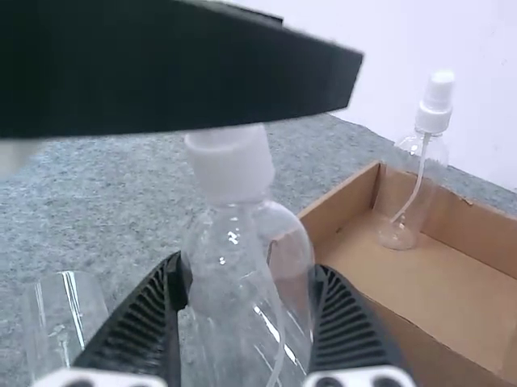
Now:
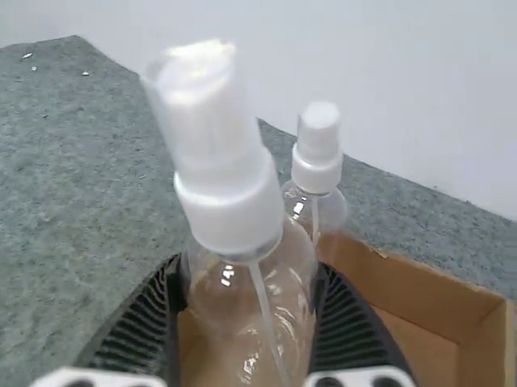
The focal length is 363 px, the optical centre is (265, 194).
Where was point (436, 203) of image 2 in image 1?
[515, 200]
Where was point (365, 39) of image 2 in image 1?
[467, 57]
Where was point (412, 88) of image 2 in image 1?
[504, 100]
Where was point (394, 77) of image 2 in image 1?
[489, 91]
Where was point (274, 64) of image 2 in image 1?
[383, 74]
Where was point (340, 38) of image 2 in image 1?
[445, 55]
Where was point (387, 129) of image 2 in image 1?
[477, 135]
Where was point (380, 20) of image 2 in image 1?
[482, 43]
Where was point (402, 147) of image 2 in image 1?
[489, 152]
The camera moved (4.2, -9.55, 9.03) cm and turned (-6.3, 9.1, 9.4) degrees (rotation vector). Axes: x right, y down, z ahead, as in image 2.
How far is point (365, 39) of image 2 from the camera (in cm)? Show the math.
Same point in image 1: (467, 57)
Lens distortion: small
With the camera's turn undone = (467, 57) rotated by (6.3, -9.1, -9.4) degrees = (378, -6)
Shift in y = -6 - 39 = -45 px
Pixels from centre = -6 - 194 = -200 px
Depth = (focal length * move down - pixels from centre * move ahead) / shift = (363 * (-9.55) - (-200) * 9.03) / (-45) = (-3466.65 - (-1806)) / (-45) = -1660.65 / (-45) = 36.9 cm
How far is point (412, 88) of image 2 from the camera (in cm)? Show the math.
Same point in image 1: (504, 100)
Lens distortion: small
With the camera's turn undone = (504, 100) rotated by (6.3, -9.1, -9.4) degrees = (416, 34)
Shift in y = 34 - 88 = -54 px
Pixels from centre = 34 - 194 = -160 px
Depth = (focal length * move down - pixels from centre * move ahead) / shift = (363 * (-9.55) - (-160) * 9.03) / (-54) = (-3466.65 - (-1444.8)) / (-54) = -2021.85 / (-54) = 37.4 cm
